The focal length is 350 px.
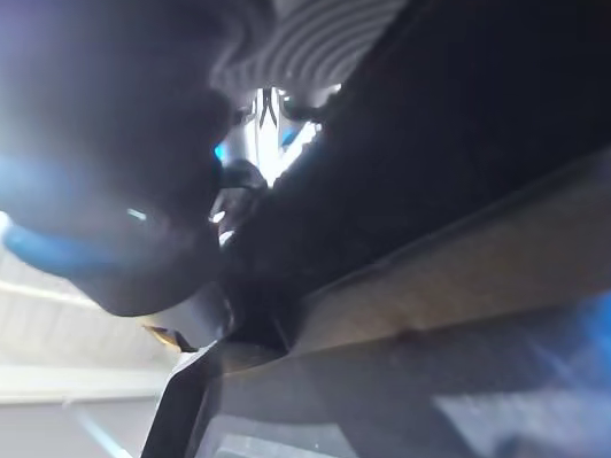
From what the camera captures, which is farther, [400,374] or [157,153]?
[400,374]

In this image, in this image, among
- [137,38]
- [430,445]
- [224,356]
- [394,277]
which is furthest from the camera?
[224,356]

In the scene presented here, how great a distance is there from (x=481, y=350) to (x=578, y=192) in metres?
0.04

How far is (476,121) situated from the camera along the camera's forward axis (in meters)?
0.08

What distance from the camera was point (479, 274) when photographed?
84 mm

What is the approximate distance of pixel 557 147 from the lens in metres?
0.07

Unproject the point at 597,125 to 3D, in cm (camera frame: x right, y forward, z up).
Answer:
(5.4, 7.1, 1.9)

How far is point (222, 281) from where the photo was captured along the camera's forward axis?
0.368 feet

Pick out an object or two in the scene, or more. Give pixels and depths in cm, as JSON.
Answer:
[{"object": "plastic housing", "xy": [465, 315], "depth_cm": 8.4}]

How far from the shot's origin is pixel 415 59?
0.07 metres

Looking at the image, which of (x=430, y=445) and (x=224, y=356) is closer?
(x=430, y=445)

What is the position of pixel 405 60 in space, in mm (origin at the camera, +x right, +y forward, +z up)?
(18, 70, 31)

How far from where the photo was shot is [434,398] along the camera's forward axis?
0.267 feet

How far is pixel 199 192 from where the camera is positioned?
0.07 m

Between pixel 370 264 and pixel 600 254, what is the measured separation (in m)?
0.06

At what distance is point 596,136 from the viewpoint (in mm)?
72
